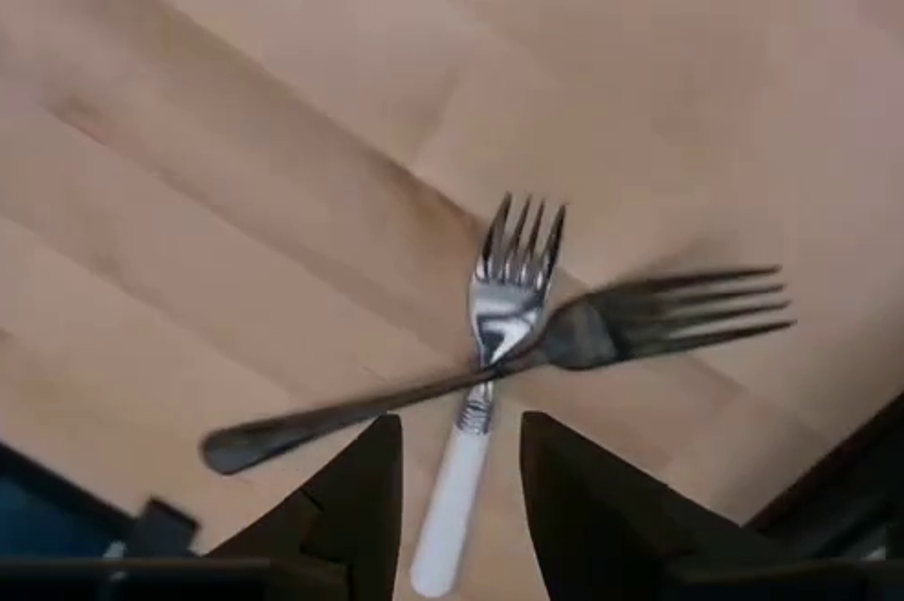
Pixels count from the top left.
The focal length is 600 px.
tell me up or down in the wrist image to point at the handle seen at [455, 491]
Down
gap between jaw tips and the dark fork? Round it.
9cm
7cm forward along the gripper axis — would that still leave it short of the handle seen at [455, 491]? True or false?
True
